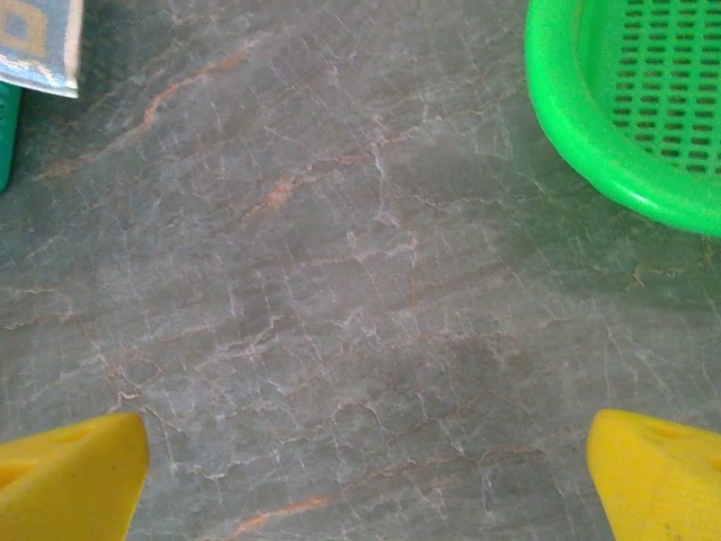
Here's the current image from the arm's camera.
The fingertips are 134 millimeters off the table.
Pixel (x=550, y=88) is 96 millimeters above the table.
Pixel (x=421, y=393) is 0 millimeters above the table.
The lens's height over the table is 230 millimeters.
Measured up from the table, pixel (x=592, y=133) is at 95 millimeters.
